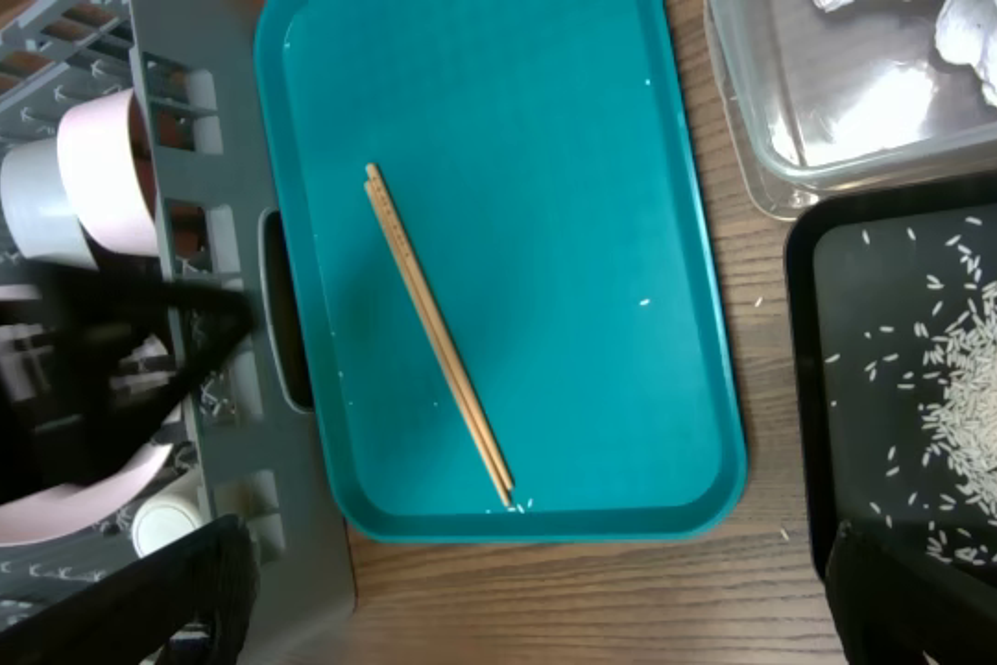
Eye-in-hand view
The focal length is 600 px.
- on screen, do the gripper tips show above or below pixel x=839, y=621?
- Above.
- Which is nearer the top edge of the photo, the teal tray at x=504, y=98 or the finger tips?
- The teal tray at x=504, y=98.
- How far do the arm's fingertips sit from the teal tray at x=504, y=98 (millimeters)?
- 324 mm.
